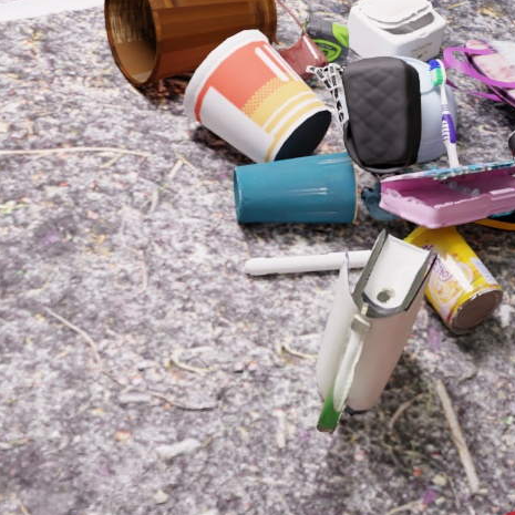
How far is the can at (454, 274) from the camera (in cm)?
103.2
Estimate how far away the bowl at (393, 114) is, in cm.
121.3
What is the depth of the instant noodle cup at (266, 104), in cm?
112.1
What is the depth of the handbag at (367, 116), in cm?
108.6
